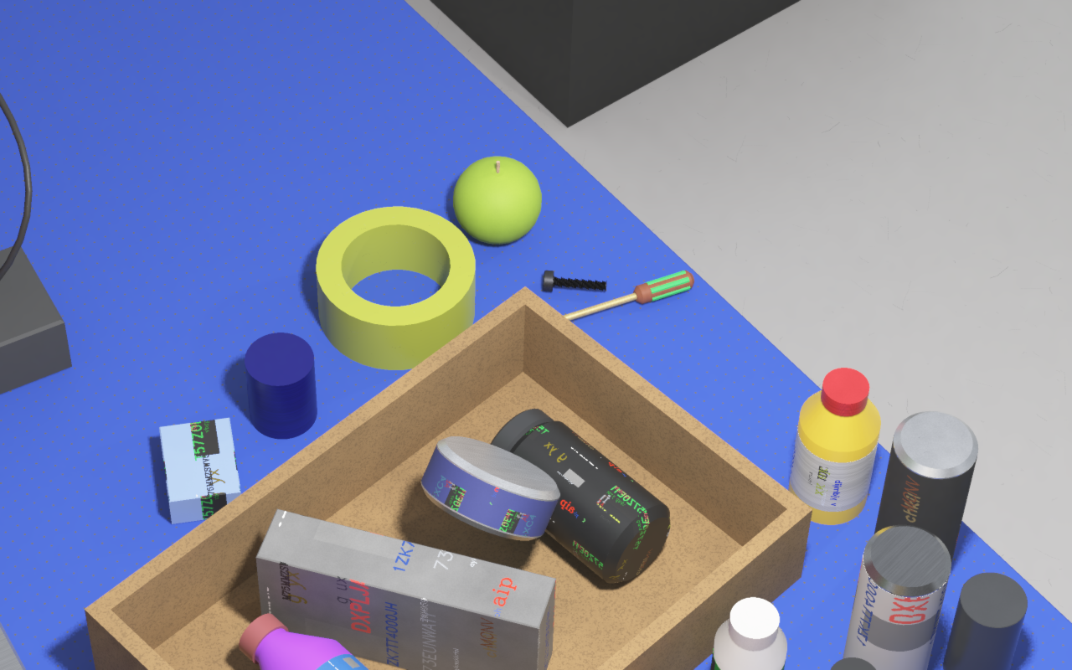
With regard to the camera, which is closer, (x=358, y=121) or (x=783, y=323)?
(x=358, y=121)

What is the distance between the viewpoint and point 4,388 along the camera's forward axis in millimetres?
1872

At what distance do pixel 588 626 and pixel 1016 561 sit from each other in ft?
3.698

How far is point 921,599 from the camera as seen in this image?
1.631 m

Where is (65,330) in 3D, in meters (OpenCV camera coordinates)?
(-0.320, -0.003, 1.862)

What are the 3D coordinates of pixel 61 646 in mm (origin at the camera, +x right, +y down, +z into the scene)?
(-303, 199, 1746)

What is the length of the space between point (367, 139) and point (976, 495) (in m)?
1.042

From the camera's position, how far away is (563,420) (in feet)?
6.134

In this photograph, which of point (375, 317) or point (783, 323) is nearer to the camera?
point (375, 317)

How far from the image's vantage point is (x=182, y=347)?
190.7cm

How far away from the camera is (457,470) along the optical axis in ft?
5.578

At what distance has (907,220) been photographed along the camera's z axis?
309.2 cm

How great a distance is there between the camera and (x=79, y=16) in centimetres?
211.9

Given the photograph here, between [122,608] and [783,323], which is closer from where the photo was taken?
[122,608]

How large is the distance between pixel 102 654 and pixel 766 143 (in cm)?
161.7

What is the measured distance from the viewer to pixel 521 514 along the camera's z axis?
1.702 m

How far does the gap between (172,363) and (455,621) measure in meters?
0.337
